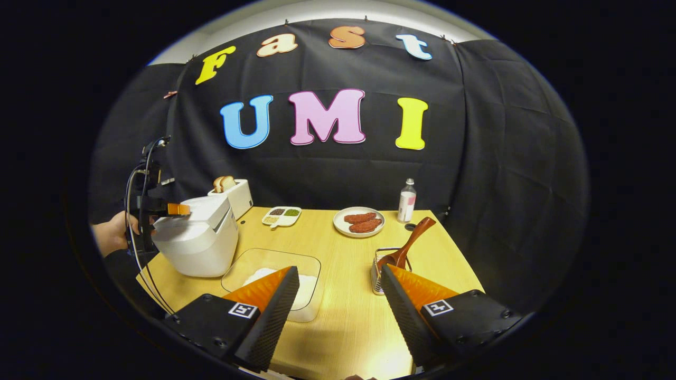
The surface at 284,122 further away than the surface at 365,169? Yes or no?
No.
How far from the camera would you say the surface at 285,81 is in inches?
Approx. 23.1 in.
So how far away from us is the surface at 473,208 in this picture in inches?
Approx. 27.8 in.
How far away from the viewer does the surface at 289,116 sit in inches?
Approx. 26.6 in.
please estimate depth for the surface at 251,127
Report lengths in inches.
Approx. 26.3 in.
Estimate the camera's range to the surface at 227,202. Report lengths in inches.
Approx. 17.5 in.
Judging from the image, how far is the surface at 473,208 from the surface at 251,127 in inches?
Approx. 49.4 in.
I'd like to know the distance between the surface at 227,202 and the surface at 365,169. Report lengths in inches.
Approx. 24.7 in.
